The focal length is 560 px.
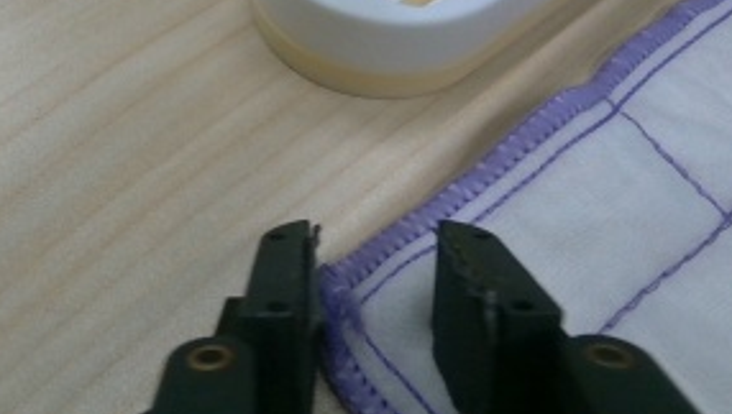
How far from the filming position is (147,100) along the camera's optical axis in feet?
0.427

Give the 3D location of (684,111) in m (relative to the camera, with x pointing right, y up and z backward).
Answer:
(0.079, 0.024, -0.145)

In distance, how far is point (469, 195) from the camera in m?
0.127

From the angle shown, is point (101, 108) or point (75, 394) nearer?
point (75, 394)

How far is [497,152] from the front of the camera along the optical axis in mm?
133

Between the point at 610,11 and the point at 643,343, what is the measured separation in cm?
9.3

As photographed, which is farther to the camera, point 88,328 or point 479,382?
point 88,328

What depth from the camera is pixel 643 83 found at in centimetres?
14.7

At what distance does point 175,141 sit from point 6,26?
0.057 meters

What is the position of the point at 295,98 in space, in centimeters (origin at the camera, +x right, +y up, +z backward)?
(-1.7, 2.6, -13.5)

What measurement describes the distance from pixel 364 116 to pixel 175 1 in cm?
6.1

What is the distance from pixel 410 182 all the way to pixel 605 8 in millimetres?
80

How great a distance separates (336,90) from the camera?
0.136 meters

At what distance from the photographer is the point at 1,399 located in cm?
9.7

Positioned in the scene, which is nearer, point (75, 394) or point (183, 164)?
point (75, 394)

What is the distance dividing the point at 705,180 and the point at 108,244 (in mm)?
136

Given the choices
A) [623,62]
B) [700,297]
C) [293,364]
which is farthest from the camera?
[623,62]

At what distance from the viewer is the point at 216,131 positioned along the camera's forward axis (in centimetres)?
12.8

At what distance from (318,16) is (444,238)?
58mm

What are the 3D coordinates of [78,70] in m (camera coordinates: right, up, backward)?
(-0.070, 0.033, -0.132)

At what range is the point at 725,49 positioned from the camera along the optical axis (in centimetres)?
15.6

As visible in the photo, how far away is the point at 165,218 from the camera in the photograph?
0.117 meters

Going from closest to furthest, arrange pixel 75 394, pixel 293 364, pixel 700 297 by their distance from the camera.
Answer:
pixel 293 364 → pixel 75 394 → pixel 700 297
